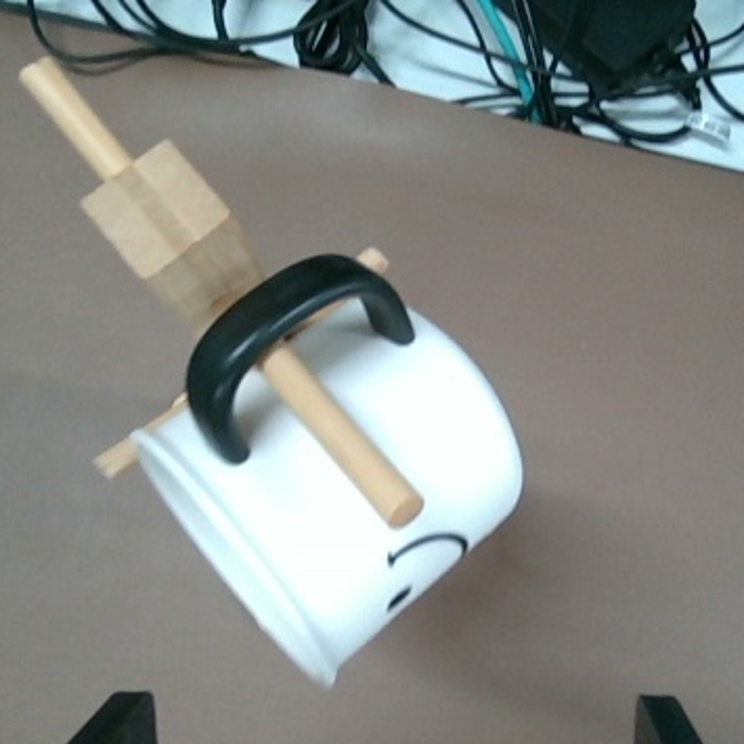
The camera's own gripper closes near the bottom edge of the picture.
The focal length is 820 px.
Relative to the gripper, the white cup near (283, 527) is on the left.
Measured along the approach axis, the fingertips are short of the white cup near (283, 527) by 4.7 cm.
